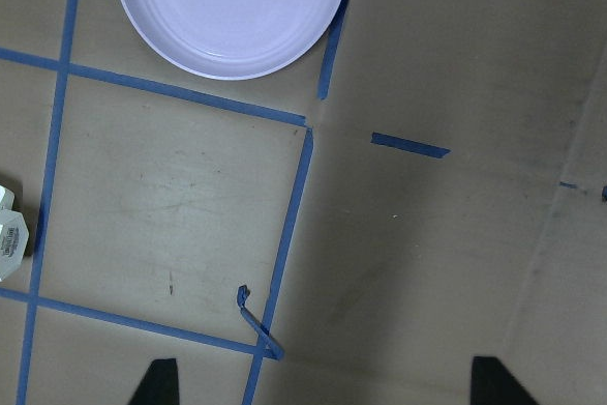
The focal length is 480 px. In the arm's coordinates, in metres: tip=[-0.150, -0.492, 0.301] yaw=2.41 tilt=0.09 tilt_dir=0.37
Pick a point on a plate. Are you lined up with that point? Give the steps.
Plate: at (231, 9)
Going straight down, the gripper lands at: (316, 190)
Offset right in the picture ~ -0.076 m
Offset up in the picture ~ 0.166 m
Picture right, in the arm's axes = (cos(yaw), sin(yaw)) = (cos(2.41), sin(2.41)) = (-0.744, 0.668)
Picture up, in the arm's axes = (-sin(yaw), cos(yaw)) = (-0.668, -0.744)
Move = offset right * picture right + offset up * picture up = -0.076 * (-0.744, 0.668) + 0.166 * (-0.668, -0.744) = (-0.054, -0.174) m
Goal = tip + move = (-0.150, -0.492) + (-0.054, -0.174) = (-0.204, -0.666) m
Distance to move = sqrt((-0.054)**2 + (-0.174)**2) = 0.182 m
Lined up (within 0.02 m)? 0.182 >= 0.02, so no
